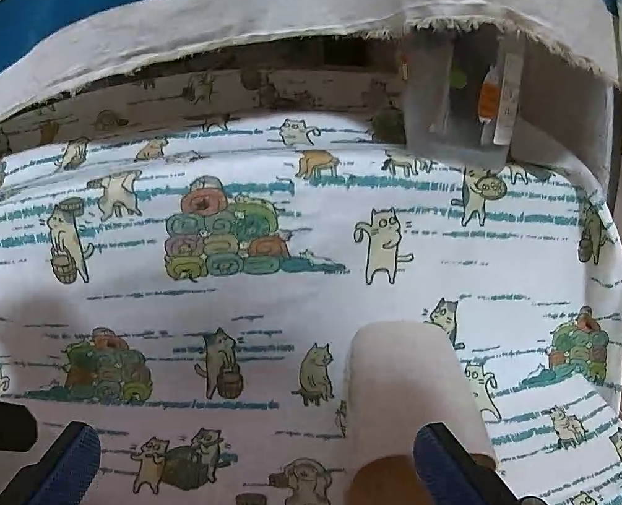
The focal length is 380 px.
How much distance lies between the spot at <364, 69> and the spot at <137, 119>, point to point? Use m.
That's roughly 0.223 metres.
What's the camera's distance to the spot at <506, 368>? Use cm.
Approximately 26.2 centimetres.
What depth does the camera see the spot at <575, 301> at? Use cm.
About 26.9 centimetres from the camera.
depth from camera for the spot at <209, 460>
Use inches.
It's 7.5 inches away.
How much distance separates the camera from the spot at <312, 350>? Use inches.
I'd say 9.9 inches.
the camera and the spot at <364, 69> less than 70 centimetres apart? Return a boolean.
true
